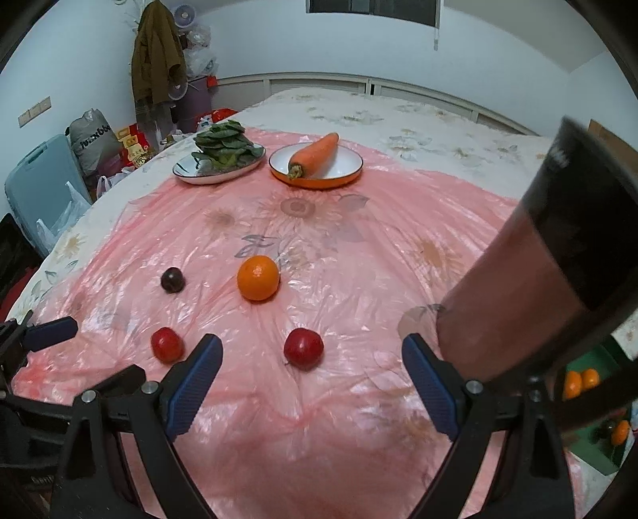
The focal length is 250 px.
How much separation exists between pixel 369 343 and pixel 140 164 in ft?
5.33

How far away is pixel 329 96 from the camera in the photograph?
3.036 feet

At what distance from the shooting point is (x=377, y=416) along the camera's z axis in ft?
0.53

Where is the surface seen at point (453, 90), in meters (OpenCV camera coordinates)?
(0.997, -1.246, 1.178)

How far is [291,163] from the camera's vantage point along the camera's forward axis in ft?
1.20

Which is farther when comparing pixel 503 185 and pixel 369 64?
pixel 369 64

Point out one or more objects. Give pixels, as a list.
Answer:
- grey bag (94, 138)

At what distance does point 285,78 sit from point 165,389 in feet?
6.75

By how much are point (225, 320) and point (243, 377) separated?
0.201ft

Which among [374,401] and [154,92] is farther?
[154,92]

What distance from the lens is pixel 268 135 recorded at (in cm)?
52.3

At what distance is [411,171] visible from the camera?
427mm

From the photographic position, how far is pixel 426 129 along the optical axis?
0.67 meters

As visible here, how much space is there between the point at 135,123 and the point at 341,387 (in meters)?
2.03

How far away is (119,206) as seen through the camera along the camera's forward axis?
36.8 cm

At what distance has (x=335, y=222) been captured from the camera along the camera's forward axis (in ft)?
1.03

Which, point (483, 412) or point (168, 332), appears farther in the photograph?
point (168, 332)

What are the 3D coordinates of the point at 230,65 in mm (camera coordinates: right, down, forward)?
(-681, -1661, 1425)
